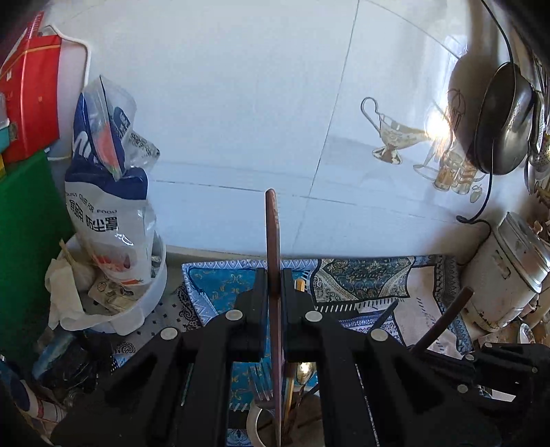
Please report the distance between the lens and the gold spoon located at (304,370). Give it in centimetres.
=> 15.0 centimeters
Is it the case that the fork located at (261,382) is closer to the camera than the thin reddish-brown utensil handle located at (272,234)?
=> No
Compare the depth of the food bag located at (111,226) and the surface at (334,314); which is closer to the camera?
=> The food bag located at (111,226)
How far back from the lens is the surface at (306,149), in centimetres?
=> 25.2 centimeters
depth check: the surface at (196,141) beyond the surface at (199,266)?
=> No
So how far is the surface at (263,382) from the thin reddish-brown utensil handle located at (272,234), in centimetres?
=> 24.1 centimeters
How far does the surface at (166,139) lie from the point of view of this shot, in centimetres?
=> 22.9 centimeters
